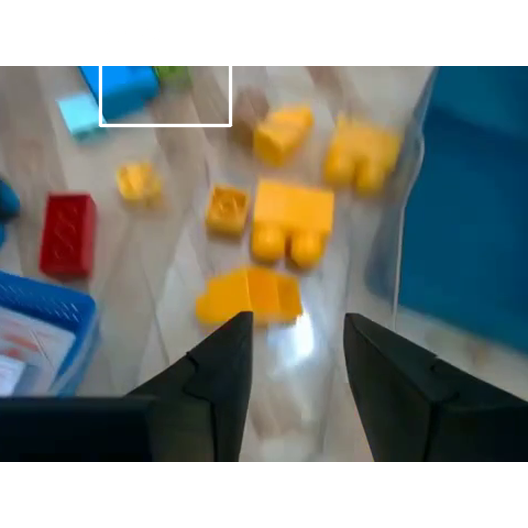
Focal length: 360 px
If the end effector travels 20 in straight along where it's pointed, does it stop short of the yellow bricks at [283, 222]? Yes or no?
No.
